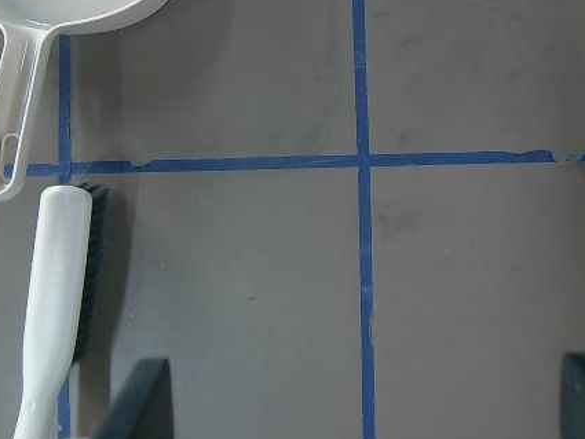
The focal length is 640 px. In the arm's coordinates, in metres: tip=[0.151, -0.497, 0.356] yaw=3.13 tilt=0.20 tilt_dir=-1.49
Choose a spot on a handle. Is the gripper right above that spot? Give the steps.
Handle: at (7, 131)
Spot straight below the gripper: (341, 259)
Gap right in the image ≈ -0.242 m
Gap up in the image ≈ 0.100 m
Image right, in the arm's axes = (cos(yaw), sin(yaw)) = (cos(3.13), sin(3.13)) = (-1.000, 0.012)
Image up, in the arm's axes = (-sin(yaw), cos(yaw)) = (-0.012, -1.000)
Move = gap right × image right + gap up × image up = -0.242 × (-1.000, 0.012) + 0.100 × (-0.012, -1.000) = (0.241, -0.103) m
Goal = tip + move = (0.151, -0.497) + (0.241, -0.103) = (0.392, -0.600) m
Length of the move = √(0.241² + (-0.103)²) = 0.262 m
Lined up (within 0.02 m)? 0.262 ≥ 0.02, so no
